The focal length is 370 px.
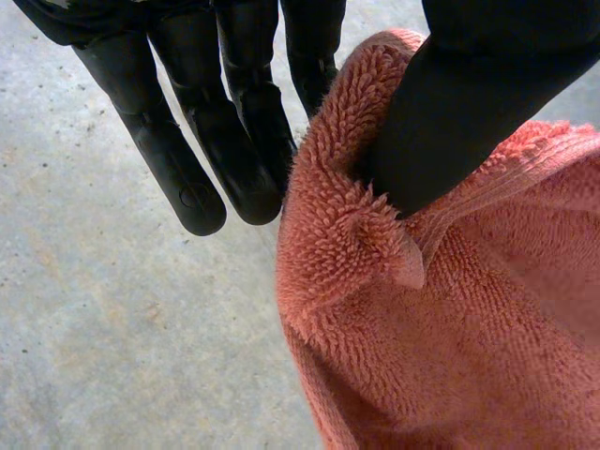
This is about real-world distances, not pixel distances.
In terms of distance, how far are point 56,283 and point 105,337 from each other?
126mm

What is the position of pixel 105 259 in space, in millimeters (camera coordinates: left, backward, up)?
(350, -656, -56)

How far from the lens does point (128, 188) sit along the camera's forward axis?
2.268 feet

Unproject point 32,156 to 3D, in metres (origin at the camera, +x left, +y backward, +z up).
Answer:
(0.489, -0.664, 0.131)

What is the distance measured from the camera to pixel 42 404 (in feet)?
1.931

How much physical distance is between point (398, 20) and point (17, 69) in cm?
82.6

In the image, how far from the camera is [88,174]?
26.75 inches

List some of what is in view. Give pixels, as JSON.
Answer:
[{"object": "towel", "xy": [450, 338]}]

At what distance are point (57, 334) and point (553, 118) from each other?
4.099ft

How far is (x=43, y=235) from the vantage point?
640 millimetres

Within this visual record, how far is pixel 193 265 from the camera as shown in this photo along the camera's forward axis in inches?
27.17

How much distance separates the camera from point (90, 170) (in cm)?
68.2

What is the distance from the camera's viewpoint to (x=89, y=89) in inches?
28.13

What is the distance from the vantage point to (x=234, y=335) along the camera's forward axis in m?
0.681

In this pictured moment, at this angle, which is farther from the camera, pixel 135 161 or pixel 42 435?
pixel 135 161

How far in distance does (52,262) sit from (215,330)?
0.305m
